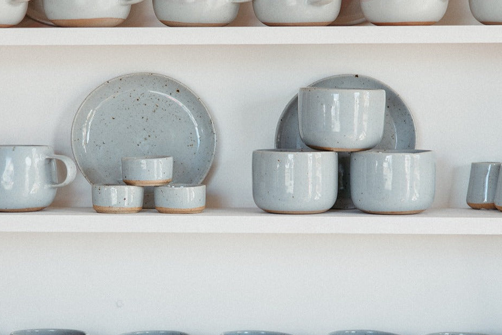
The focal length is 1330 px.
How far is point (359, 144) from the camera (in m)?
1.55
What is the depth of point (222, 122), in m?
1.67
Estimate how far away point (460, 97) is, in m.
1.66
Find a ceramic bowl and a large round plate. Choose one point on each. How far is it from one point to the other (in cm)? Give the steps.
Ceramic bowl: pixel (341, 117), depth ~ 153.2 cm
Large round plate: pixel (143, 128), depth ~ 165.5 cm
Gap across the image ~ 24.0 cm
Depth gap = 165.5 - 153.2 = 12.3 cm
Straight-line distance = sqrt(gap across the image**2 + depth gap**2) = sqrt(24.0**2 + 12.3**2) = 27.0 cm
